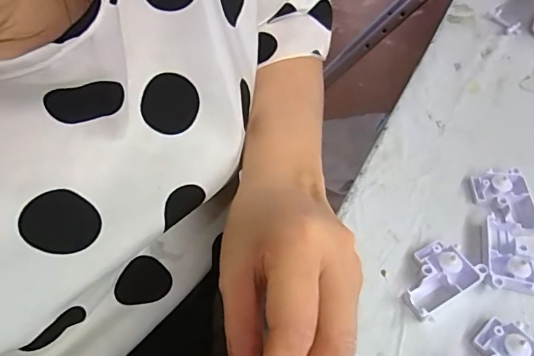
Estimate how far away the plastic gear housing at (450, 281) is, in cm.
26.6
